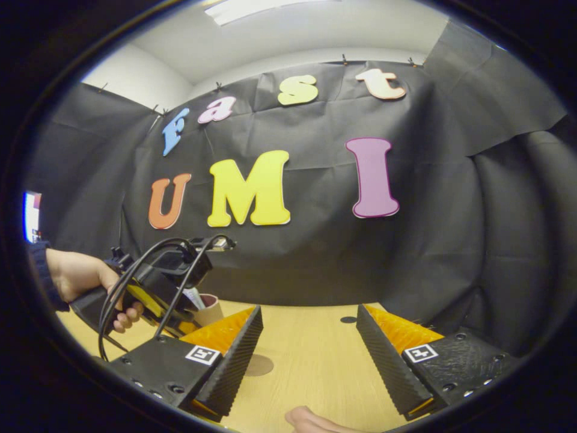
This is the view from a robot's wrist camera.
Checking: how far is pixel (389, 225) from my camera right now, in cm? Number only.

57.8

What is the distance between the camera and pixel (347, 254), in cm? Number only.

61.7

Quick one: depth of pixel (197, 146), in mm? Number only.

903

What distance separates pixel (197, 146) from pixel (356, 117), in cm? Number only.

80.0

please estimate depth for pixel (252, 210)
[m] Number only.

0.726

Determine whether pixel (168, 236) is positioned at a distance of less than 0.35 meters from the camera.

no

